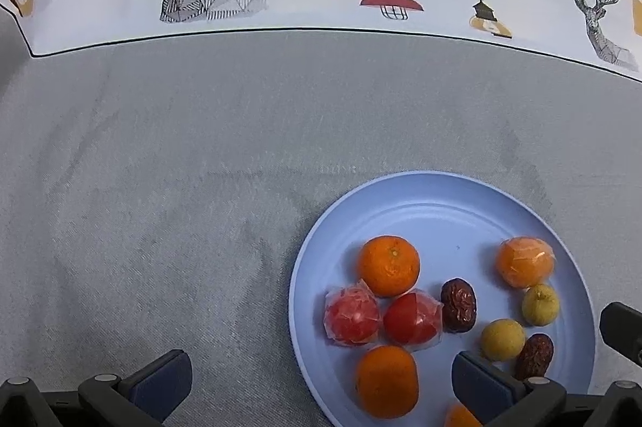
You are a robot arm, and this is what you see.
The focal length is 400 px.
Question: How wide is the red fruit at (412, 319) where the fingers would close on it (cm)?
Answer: About 3.2cm

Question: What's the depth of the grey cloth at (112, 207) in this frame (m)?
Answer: About 0.251m

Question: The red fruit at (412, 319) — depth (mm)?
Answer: About 208mm

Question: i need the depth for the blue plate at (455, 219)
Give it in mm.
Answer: About 271mm

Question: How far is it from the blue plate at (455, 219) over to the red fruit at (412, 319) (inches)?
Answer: About 3.8in

